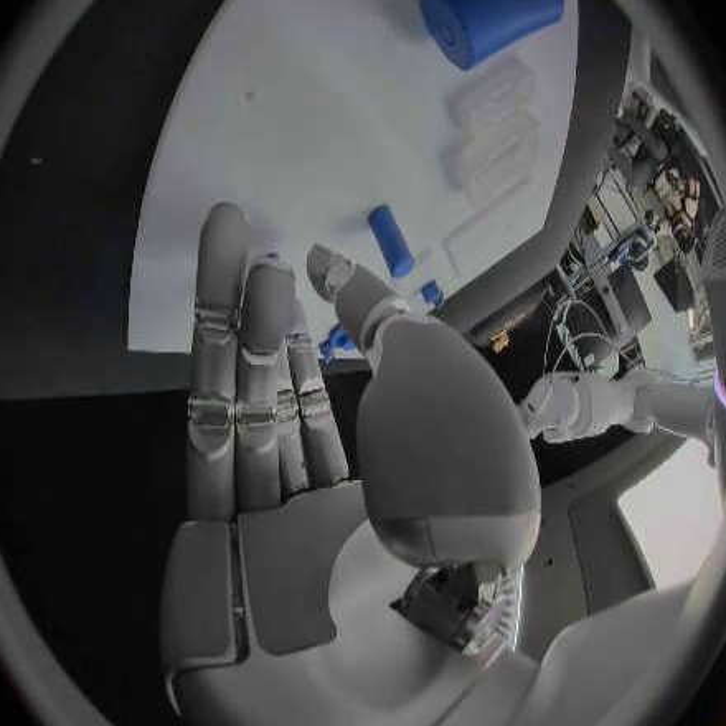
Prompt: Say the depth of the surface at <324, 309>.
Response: Somewhere near 22.7 cm.

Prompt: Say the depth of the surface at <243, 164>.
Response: Somewhere near 7.8 cm.

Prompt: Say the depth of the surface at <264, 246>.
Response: Somewhere near 12.7 cm.

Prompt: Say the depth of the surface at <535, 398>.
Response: Somewhere near 34.4 cm.

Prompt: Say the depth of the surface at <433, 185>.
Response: Somewhere near 14.2 cm.

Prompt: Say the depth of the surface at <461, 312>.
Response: Somewhere near 50.1 cm.

